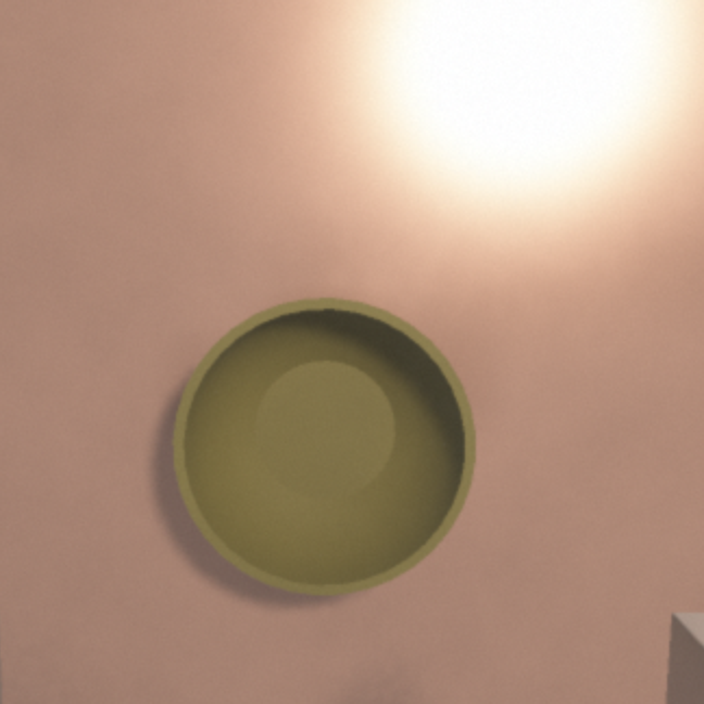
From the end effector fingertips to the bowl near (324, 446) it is 14.6 cm.
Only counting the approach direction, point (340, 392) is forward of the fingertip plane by 14.6 cm.
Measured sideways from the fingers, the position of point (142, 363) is 6.0 cm to the left.
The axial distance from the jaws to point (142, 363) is 15.0 cm.
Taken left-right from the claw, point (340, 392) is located 0.2 cm to the right.
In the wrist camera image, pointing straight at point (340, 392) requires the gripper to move up.
